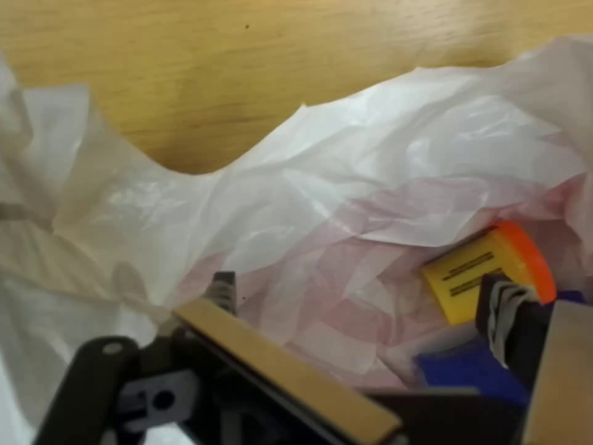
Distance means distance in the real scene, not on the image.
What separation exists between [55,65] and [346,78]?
144 mm

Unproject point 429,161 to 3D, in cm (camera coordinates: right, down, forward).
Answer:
(6.8, -3.1, 23.8)

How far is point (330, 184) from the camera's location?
23.7 centimetres

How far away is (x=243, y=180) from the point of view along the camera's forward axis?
234mm

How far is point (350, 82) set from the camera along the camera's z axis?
239 mm

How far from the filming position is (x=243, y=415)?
0.301 ft

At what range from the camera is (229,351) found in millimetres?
99

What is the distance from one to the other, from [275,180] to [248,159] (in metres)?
0.018

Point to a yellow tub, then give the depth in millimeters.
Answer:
[459, 271], 264 millimeters

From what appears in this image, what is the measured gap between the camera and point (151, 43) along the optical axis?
21.8cm

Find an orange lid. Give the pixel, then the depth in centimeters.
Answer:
(529, 256), 24.4 centimeters

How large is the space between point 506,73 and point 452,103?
0.093ft

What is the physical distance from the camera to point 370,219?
0.249 metres

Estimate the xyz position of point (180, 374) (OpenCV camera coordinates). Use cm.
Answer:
(-2.8, 3.6, 10.7)

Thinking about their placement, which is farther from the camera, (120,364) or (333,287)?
(333,287)

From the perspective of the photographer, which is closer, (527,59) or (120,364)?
(120,364)

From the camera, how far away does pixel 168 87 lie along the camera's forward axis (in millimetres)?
225

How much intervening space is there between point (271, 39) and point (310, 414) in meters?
0.194

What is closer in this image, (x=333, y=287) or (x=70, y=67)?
(x=70, y=67)
